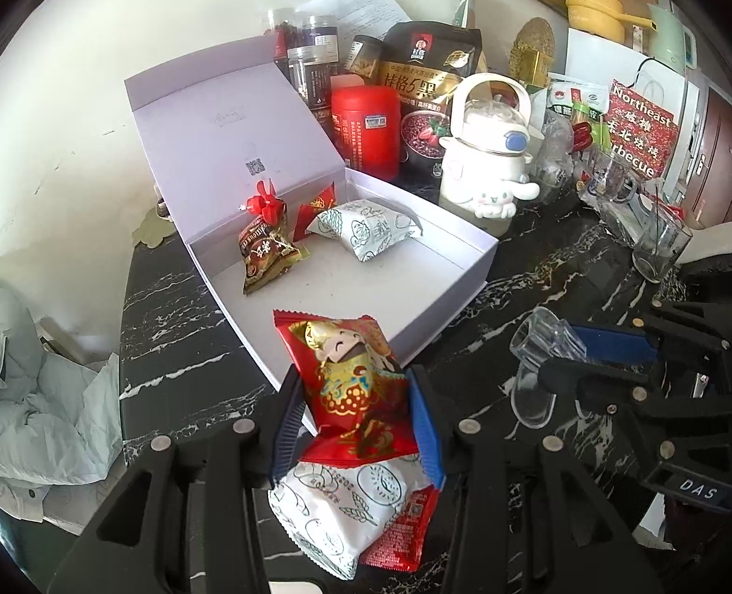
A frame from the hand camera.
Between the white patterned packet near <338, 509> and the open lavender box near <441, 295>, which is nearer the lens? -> It looks like the white patterned packet is nearer.
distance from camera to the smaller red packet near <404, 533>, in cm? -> Roughly 13.8 centimeters.
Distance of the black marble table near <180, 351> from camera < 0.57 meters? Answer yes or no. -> yes
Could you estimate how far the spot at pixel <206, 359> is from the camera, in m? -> The spot at pixel <206, 359> sits about 0.234 meters away.
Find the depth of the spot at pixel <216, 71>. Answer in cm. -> Estimated at 26.5 centimeters.
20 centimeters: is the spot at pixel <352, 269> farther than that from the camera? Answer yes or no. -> yes
